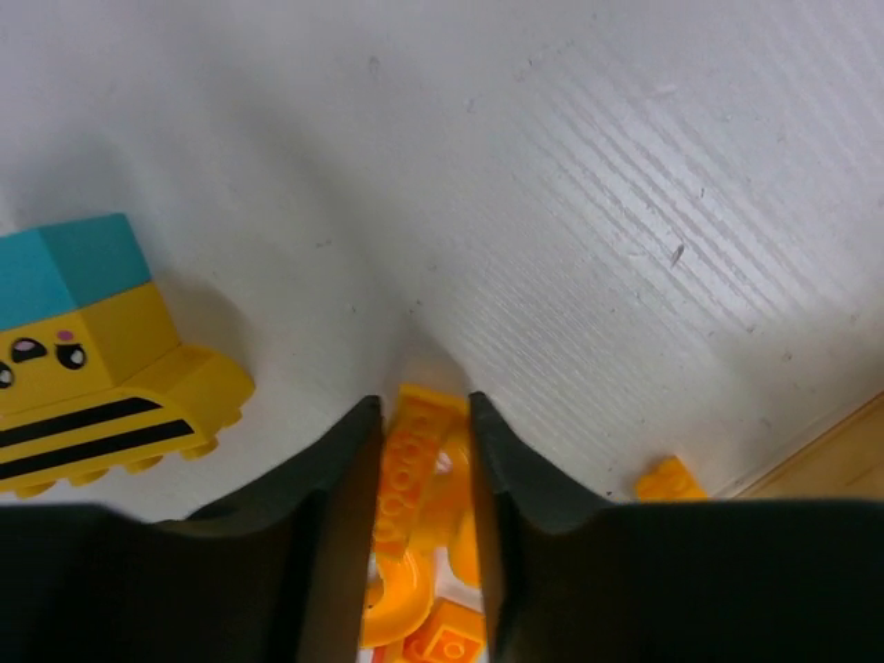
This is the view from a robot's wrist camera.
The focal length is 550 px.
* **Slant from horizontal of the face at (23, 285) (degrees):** 3 degrees
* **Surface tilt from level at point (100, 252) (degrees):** 88 degrees
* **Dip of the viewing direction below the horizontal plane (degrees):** 72 degrees
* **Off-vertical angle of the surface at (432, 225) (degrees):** 90 degrees
